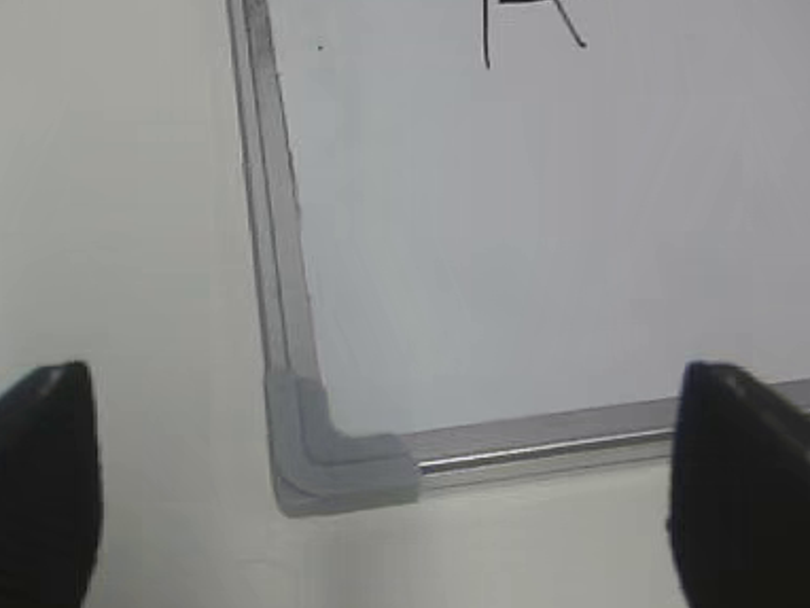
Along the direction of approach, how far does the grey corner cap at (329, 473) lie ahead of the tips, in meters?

0.188

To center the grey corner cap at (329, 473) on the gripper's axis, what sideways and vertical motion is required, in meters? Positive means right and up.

[-0.009, -0.146]

